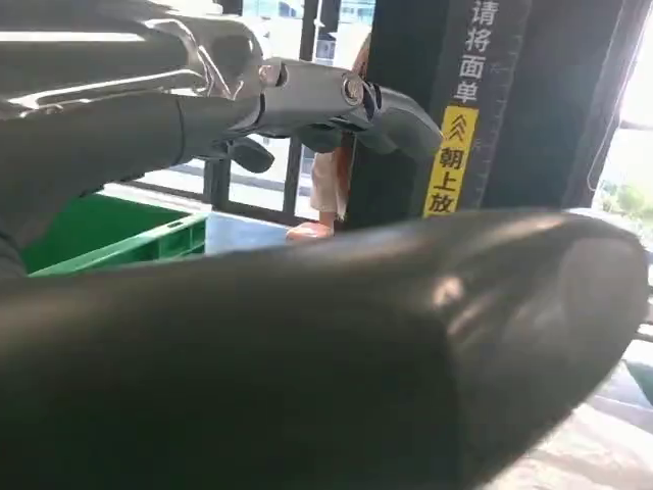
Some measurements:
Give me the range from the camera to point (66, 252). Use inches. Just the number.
18.5

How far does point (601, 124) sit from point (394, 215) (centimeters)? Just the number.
14.3

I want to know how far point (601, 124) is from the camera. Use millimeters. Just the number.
270

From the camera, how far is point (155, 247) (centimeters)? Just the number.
36.5

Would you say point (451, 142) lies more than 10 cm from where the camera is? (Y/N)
Y

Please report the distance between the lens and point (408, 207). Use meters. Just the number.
0.311

